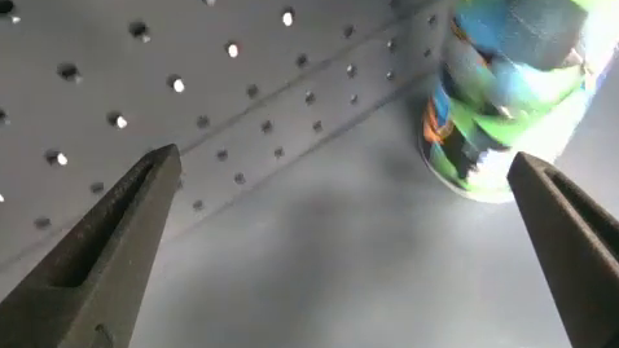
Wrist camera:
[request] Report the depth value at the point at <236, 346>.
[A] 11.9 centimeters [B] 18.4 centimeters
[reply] B
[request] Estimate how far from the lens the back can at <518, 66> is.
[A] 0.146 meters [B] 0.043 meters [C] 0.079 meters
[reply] A
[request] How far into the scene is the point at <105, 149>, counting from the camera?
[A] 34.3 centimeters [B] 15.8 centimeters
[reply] B
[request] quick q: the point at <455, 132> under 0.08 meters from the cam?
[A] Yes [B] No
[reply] B
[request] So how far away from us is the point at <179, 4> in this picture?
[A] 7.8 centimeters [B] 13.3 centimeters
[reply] B
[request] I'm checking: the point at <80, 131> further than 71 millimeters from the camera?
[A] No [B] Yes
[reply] B
